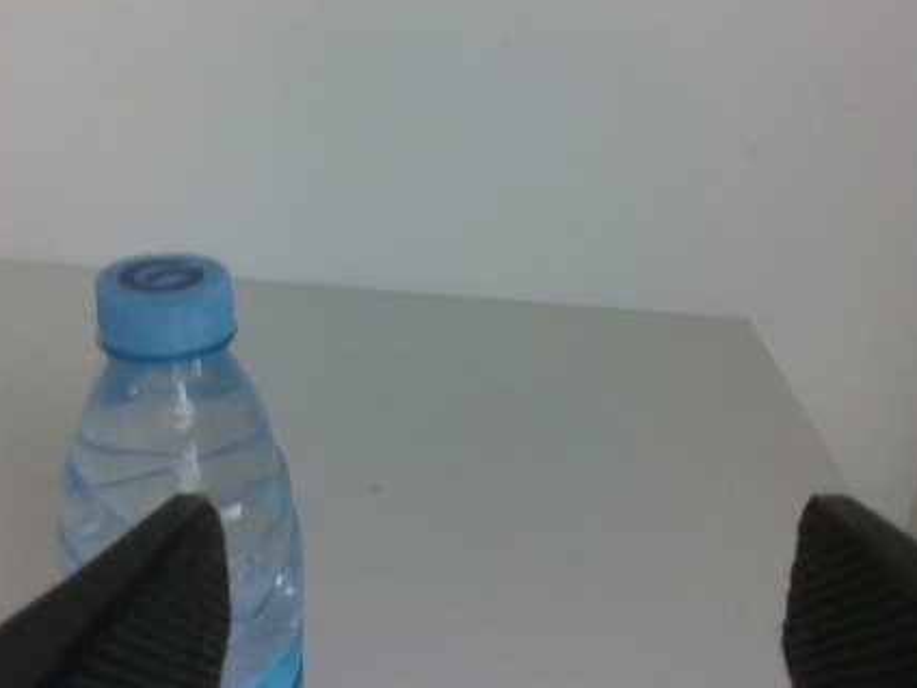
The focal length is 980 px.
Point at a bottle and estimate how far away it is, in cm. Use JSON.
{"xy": [171, 438], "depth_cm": 23.3}
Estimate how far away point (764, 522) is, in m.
0.445
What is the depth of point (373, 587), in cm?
38.5
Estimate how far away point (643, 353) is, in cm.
60.1
